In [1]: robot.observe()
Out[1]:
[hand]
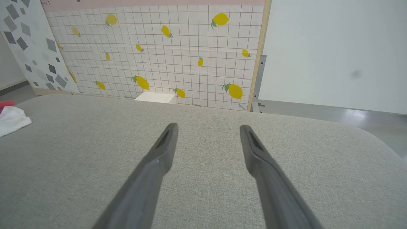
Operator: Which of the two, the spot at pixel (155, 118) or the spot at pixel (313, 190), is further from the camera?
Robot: the spot at pixel (155, 118)
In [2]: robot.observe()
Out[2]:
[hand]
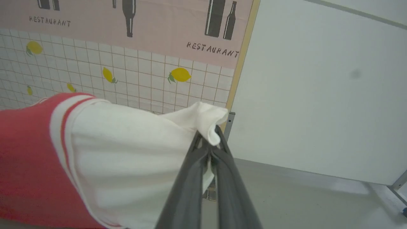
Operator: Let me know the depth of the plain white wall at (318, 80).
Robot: around 69.5 cm
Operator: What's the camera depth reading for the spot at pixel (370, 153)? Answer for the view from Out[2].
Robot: around 83.9 cm
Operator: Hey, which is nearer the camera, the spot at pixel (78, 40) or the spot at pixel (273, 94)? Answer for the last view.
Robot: the spot at pixel (78, 40)
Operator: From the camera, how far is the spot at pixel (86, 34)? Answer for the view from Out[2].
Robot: around 52.3 cm
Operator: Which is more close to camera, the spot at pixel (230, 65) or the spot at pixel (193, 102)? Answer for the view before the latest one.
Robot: the spot at pixel (230, 65)
